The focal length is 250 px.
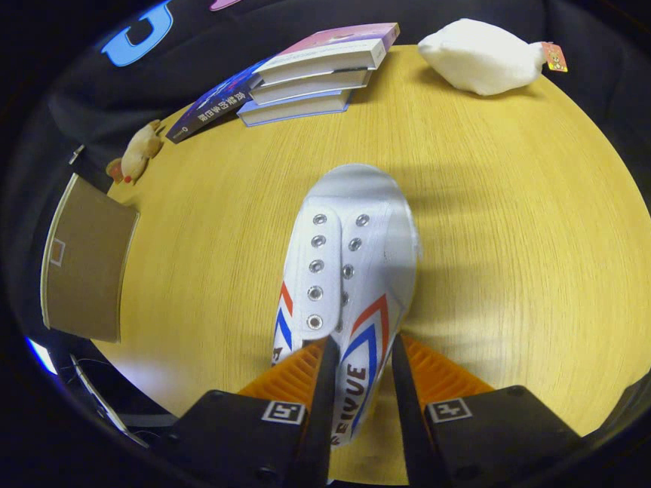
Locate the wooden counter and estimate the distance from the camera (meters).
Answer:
(526, 263), 0.136 meters

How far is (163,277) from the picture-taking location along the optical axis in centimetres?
28.3

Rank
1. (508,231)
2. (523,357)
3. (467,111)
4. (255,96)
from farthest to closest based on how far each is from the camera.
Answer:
1. (255,96)
2. (467,111)
3. (508,231)
4. (523,357)

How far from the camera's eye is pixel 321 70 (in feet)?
0.735

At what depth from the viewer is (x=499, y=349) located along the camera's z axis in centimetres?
12.2

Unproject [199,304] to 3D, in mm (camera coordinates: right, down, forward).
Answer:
(-139, 73, 238)

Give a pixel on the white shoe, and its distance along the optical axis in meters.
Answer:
(349,263), 0.145 meters

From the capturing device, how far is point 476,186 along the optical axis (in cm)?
17.5

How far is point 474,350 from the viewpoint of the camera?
13.0 cm

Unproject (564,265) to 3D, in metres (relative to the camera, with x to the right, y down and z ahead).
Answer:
(0.177, 0.020, 0.120)

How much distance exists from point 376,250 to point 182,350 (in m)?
0.254

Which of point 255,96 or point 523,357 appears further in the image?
point 255,96

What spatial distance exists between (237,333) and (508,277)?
0.230 m

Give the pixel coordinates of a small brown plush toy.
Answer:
[138, 151]

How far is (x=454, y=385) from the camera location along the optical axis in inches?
3.05

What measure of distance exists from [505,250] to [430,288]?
0.066 meters

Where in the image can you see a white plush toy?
[481,56]

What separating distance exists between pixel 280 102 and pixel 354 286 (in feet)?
0.978

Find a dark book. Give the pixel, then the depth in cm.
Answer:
(210, 105), 33.0 cm

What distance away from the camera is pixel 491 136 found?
7.41 inches

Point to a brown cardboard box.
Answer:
[85, 267]

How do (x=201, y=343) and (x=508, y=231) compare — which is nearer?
(x=508, y=231)

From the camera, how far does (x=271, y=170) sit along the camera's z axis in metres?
0.275
